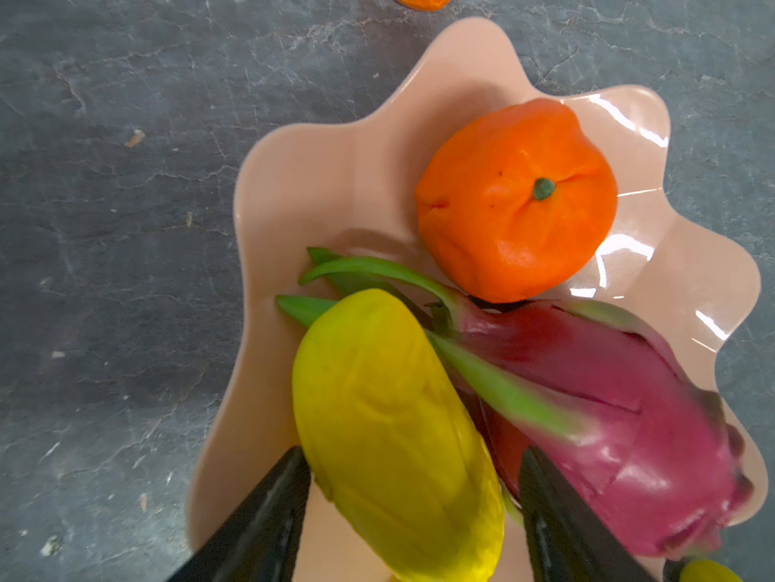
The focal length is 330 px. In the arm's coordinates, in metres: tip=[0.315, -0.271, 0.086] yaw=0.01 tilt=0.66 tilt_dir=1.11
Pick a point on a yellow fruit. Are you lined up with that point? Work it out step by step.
Yellow fruit: at (394, 428)
Spot straight below the gripper: (407, 469)
Gap right in the image ≈ -0.008 m
Gap up in the image ≈ 0.015 m
Image right, in the arm's axes = (cos(yaw), sin(yaw)) = (cos(0.01), sin(0.01)) = (1.000, 0.010)
Image up, in the arm's axes = (-sin(yaw), cos(yaw)) = (-0.010, 1.000)
Move = gap right · image right + gap up · image up = -0.008 · (1.000, 0.010) + 0.015 · (-0.010, 1.000) = (-0.008, 0.015) m
New position = tip + move = (0.315, -0.271) + (-0.008, 0.015) = (0.307, -0.256) m
Distance to move = √((-0.008)² + 0.015²) = 0.017 m
Lined up (within 0.02 m)? 0.017 < 0.02, so yes
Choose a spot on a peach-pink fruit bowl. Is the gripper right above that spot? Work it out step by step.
Peach-pink fruit bowl: at (324, 175)
Spot straight below the gripper: (407, 469)
Gap right in the image ≈ -0.024 m
Gap up in the image ≈ 0.088 m
Image right, in the arm's axes = (cos(yaw), sin(yaw)) = (cos(0.01), sin(0.01)) = (1.000, 0.010)
Image up, in the arm's axes = (-sin(yaw), cos(yaw)) = (-0.010, 1.000)
Move = gap right · image right + gap up · image up = -0.024 · (1.000, 0.010) + 0.088 · (-0.010, 1.000) = (-0.025, 0.088) m
New position = tip + move = (0.315, -0.271) + (-0.025, 0.088) = (0.290, -0.183) m
Distance to move = √((-0.025)² + 0.088²) = 0.091 m
Lined up (within 0.02 m)? 0.091 ≥ 0.02, so no
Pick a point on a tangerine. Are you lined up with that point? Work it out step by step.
Tangerine: at (518, 200)
Spot straight below the gripper: (407, 469)
Gap right in the image ≈ 0.034 m
Gap up in the image ≈ 0.076 m
Image right, in the arm's axes = (cos(yaw), sin(yaw)) = (cos(0.01), sin(0.01)) = (1.000, 0.010)
Image up, in the arm's axes = (-sin(yaw), cos(yaw)) = (-0.010, 1.000)
Move = gap right · image right + gap up · image up = 0.034 · (1.000, 0.010) + 0.076 · (-0.010, 1.000) = (0.033, 0.076) m
New position = tip + move = (0.315, -0.271) + (0.033, 0.076) = (0.348, -0.195) m
Distance to move = √(0.033² + 0.076²) = 0.083 m
Lined up (within 0.02 m)? 0.083 ≥ 0.02, so no
